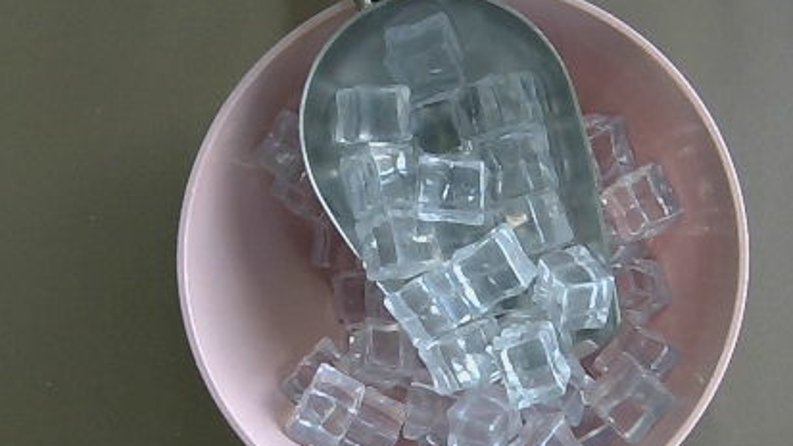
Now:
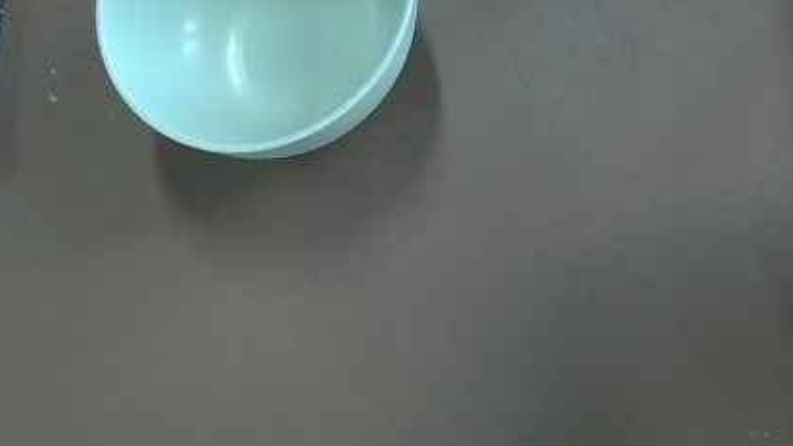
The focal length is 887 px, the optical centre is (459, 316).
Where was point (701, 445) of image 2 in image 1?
[176, 336]
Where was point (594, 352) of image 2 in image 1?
[93, 253]
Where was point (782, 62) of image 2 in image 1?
[276, 9]
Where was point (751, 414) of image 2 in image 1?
hidden
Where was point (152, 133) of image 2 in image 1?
out of view
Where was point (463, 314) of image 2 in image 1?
out of view
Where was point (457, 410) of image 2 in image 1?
out of view
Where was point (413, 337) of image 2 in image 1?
out of view
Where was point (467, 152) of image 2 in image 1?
out of view
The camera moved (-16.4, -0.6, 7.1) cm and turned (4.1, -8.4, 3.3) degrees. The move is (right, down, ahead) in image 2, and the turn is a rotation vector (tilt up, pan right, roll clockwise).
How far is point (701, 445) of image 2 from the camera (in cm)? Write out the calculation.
In image 1: (176, 336)
Lens distortion: small
Without the rotation = (176, 336) rotated by (-4.1, 8.4, -3.3) degrees = (316, 410)
Shift in x = 316 − 701 = -385 px
Pixels from centre = 316 − 459 = -143 px
Depth = (focal length × move right − pixels from centre × move ahead) ÷ shift = (887 × (-16.4) − (-143) × 7.1) ÷ (-385) = (-14546.8 − (-1015.3)) ÷ (-385) = -13531.5 ÷ (-385) = 35.1 cm
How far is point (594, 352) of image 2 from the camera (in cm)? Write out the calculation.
In image 1: (93, 253)
Lens distortion: small
Without the rotation = (93, 253) rotated by (-4.1, 8.4, -3.3) degrees = (237, 335)
Shift in x = 237 − 594 = -357 px
Pixels from centre = 237 − 459 = -222 px
Depth = (focal length × move right − pixels from centre × move ahead) ÷ shift = (887 × (-16.4) − (-222) × 7.1) ÷ (-357) = (-14546.8 − (-1576.2)) ÷ (-357) = -12970.6 ÷ (-357) = 36.3 cm
